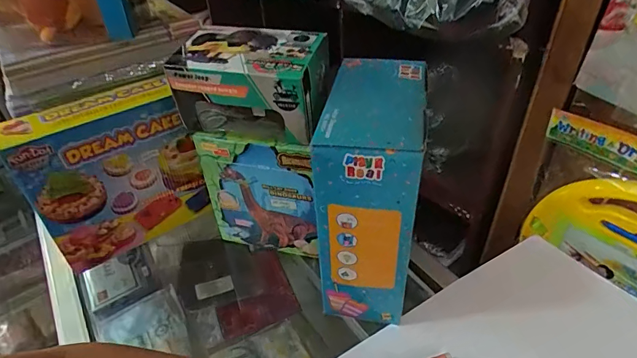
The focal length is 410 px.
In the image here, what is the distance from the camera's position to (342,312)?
0.42 m

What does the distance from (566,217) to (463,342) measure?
26.5 cm

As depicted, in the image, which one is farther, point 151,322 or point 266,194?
point 151,322

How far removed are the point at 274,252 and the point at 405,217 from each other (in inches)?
17.35

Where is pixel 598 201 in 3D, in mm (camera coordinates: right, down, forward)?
(355, 29, 518)

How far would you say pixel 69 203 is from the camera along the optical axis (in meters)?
0.43

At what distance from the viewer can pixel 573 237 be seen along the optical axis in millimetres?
551

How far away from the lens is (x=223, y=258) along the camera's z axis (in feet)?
2.36

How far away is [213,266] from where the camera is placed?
71.6cm

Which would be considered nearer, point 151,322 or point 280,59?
point 280,59

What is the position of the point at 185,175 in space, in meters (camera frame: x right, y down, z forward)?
(-0.163, -0.005, 0.500)

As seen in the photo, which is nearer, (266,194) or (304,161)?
(304,161)

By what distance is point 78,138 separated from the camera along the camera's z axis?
405 millimetres

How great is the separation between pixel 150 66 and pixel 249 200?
198 millimetres

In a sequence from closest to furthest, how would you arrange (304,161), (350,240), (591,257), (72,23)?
1. (350,240)
2. (304,161)
3. (72,23)
4. (591,257)

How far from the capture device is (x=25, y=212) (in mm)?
1419

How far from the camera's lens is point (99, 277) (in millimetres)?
621

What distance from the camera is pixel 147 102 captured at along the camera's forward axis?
0.44 meters

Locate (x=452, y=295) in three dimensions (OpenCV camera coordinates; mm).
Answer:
(144, 125, 436)

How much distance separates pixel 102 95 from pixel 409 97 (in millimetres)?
327

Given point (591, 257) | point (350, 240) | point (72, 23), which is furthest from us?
point (591, 257)

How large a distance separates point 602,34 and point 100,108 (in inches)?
21.32

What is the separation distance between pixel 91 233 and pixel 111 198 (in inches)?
1.90
